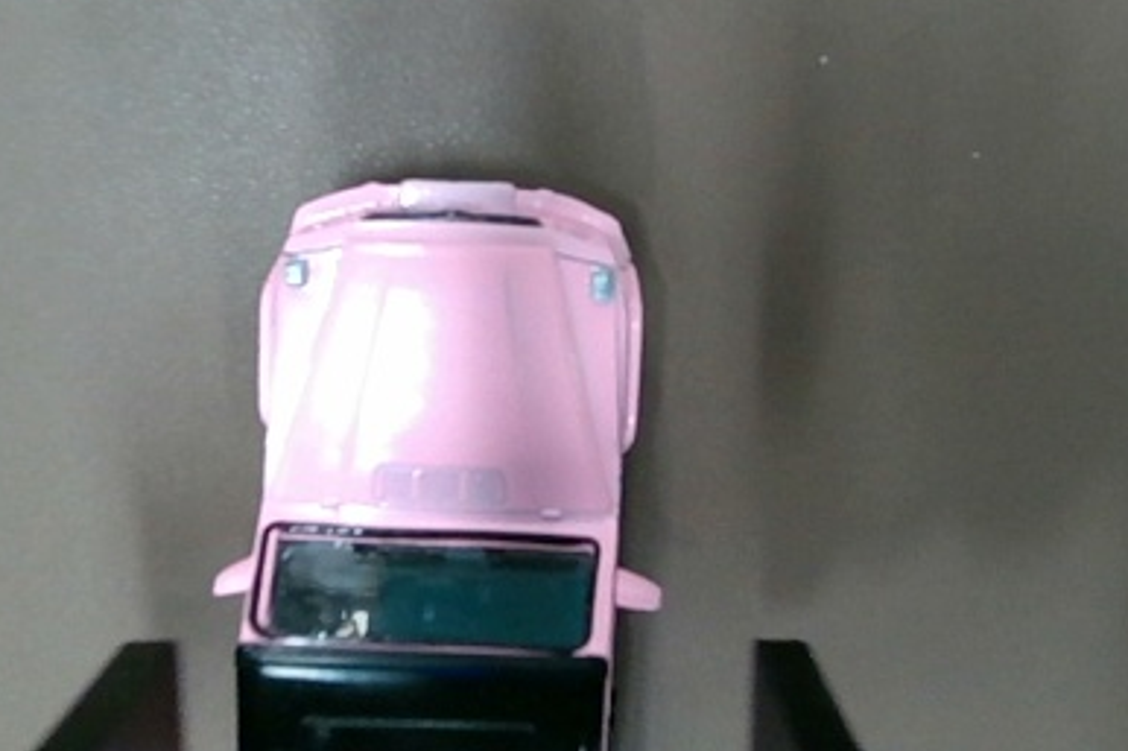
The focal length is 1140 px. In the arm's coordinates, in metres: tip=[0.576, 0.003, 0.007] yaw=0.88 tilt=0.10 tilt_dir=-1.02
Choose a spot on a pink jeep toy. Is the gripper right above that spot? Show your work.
Pink jeep toy: pixel (433, 585)
Going straight down, the gripper lands at: (466, 677)
Offset right in the picture ≈ -0.001 m
Offset up in the picture ≈ 0.029 m
Picture right, in the arm's axes = (cos(yaw), sin(yaw)) = (cos(0.88), sin(0.88)) = (0.637, 0.771)
Picture up, in the arm's axes = (-sin(yaw), cos(yaw)) = (-0.771, 0.637)
Move = offset right * picture right + offset up * picture up = -0.001 * (0.637, 0.771) + 0.029 * (-0.771, 0.637) = (-0.023, 0.018) m
Target = tip + move = (0.576, 0.003) + (-0.023, 0.018) = (0.553, 0.021) m
Length of the move = sqrt((-0.023)^2 + 0.018^2) = 0.029 m
Lined up (within 0.02 m)? 0.029 >= 0.02, so no
